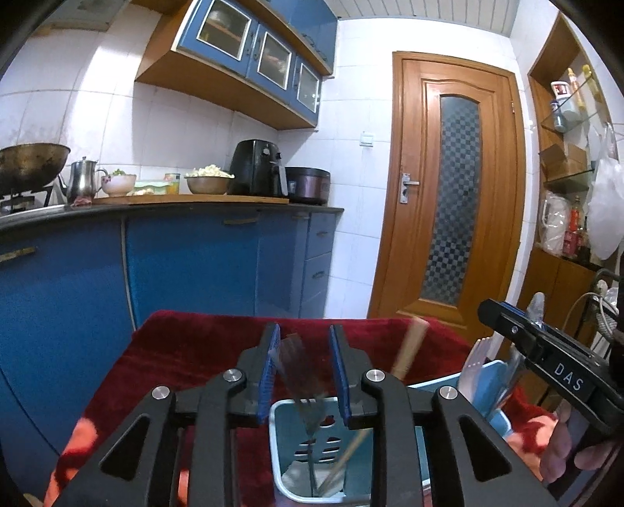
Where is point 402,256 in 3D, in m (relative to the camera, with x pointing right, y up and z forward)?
(0.565, 0.060, 1.343)

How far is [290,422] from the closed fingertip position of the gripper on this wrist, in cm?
5.8

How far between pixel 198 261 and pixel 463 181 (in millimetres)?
1370

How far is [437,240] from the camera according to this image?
1241 mm

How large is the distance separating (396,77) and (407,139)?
463 millimetres

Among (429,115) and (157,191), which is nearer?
(157,191)

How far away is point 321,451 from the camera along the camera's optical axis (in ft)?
0.460

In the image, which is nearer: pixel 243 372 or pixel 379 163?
pixel 243 372

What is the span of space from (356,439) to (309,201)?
1244 mm

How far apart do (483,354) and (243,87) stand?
116.5cm

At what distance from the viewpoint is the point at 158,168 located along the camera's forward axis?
842mm

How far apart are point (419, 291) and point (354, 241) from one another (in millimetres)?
508

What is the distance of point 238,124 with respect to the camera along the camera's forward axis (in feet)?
3.872

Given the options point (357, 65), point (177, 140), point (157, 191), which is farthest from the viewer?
point (357, 65)

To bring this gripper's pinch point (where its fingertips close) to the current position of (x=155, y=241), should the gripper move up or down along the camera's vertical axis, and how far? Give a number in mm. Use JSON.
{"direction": "up", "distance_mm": 90}

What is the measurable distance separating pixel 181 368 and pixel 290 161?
153.4 centimetres

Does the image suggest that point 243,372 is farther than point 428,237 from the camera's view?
No

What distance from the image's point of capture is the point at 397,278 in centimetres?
137.8

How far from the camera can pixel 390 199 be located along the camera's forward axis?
4.283ft

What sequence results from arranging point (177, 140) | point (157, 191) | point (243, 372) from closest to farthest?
point (243, 372)
point (157, 191)
point (177, 140)

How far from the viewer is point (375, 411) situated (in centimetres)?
6.7

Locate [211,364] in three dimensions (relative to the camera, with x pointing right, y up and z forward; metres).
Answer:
(-0.122, -0.125, 0.273)

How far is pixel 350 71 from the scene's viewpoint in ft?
3.949

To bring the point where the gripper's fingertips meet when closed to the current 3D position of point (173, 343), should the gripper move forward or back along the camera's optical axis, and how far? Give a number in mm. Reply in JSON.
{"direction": "forward", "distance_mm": 168}

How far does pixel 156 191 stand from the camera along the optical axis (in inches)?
29.87

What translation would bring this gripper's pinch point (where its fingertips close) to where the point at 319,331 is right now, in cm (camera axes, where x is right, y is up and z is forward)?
(2.2, -7.3, 26.2)

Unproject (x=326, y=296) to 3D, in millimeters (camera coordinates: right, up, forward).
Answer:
(133, -198, 1603)
